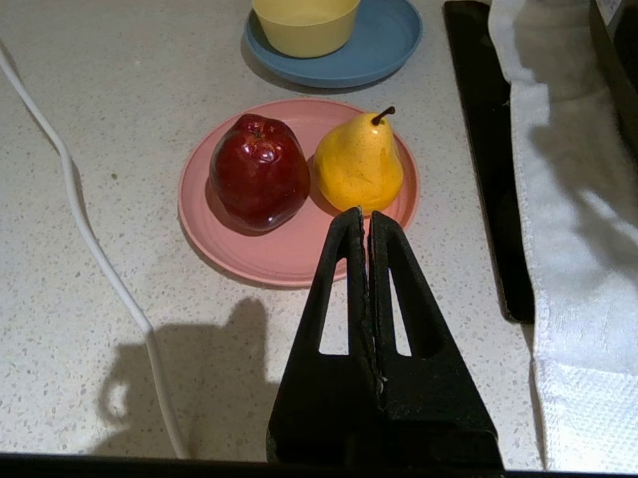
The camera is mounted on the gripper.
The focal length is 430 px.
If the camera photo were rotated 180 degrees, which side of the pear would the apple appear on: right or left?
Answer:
Right.
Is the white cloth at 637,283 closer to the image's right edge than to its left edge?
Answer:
Yes.
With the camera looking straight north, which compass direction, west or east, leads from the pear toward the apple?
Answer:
West.
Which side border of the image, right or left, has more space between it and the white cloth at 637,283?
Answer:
Left.
